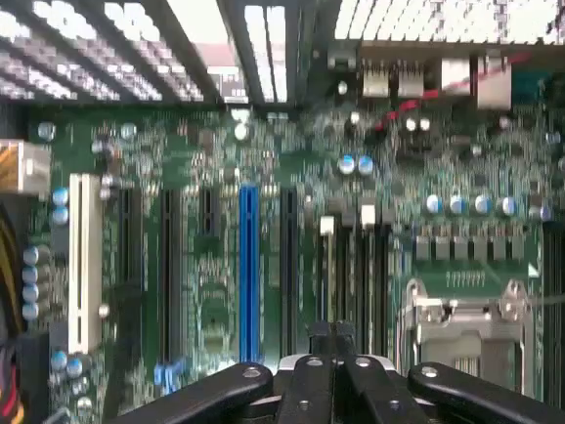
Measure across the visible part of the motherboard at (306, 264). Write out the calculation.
True span: about 27.3 cm
Opposite edges: (23, 272), (543, 259)
Span in the image = sqrt((543 - 23)^2 + (272 - 259)^2) = 520 px
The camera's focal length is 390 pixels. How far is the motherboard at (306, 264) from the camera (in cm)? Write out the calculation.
Depth = focal length * true span / span in the image = 390 * 27.3 / 520 = 20.5 cm
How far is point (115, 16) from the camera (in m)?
0.112
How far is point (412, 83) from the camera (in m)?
0.193
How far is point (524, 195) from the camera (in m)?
0.211
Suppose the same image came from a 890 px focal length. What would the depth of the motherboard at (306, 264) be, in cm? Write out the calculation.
Depth = focal length * true span / span in the image = 890 * 27.3 / 520 = 46.7 cm
